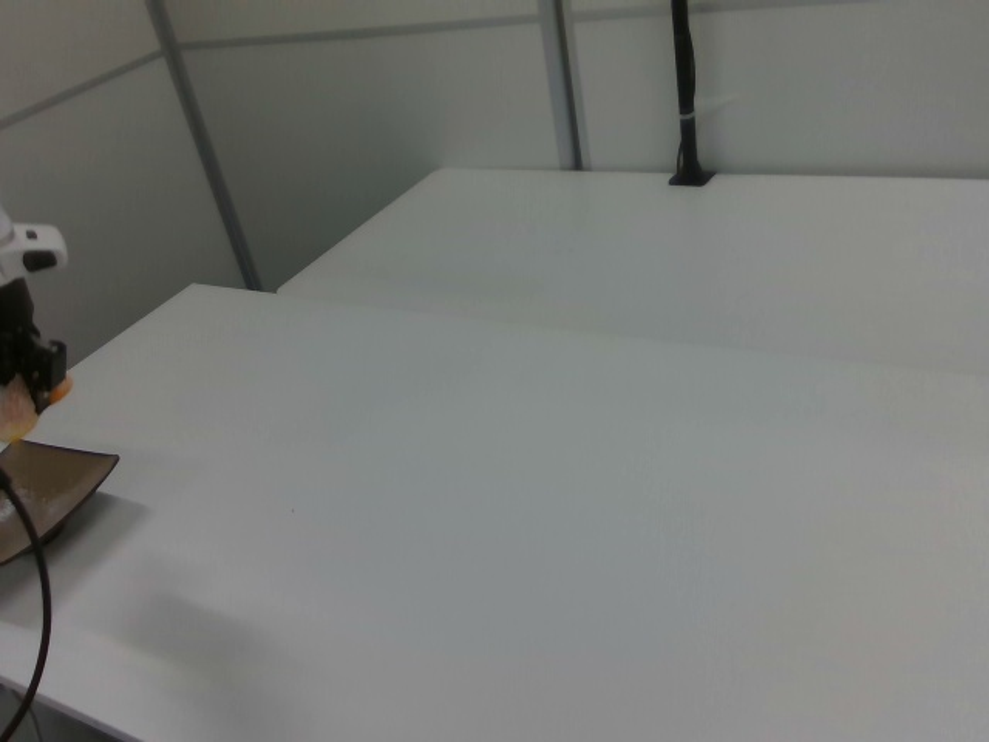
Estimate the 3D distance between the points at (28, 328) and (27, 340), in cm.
1.4
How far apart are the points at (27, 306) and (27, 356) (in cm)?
6.0
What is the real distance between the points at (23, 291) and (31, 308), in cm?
2.5
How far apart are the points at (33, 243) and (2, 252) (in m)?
0.034
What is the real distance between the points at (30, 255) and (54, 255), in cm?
2.4
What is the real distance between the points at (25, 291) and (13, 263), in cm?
5.3
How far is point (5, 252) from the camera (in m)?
0.976
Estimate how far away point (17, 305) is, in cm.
101.9
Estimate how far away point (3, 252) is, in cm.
97.5
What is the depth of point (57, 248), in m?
1.007
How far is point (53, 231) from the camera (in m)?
1.036
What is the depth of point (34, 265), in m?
1.001
